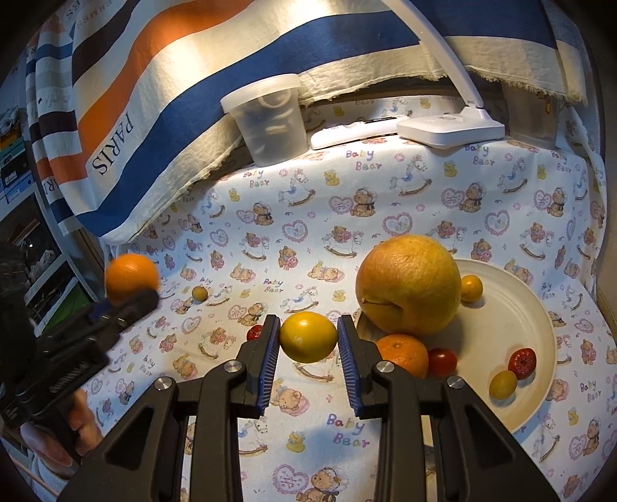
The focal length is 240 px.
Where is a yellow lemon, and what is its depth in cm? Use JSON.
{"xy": [308, 337], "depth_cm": 11.9}
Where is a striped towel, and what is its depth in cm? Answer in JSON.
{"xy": [154, 96], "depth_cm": 19.9}
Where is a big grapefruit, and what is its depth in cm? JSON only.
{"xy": [409, 284], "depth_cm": 14.7}
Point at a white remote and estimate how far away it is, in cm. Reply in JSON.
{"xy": [353, 133], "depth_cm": 26.1}
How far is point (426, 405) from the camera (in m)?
0.063
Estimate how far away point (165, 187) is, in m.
0.275
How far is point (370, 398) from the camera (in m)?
0.067
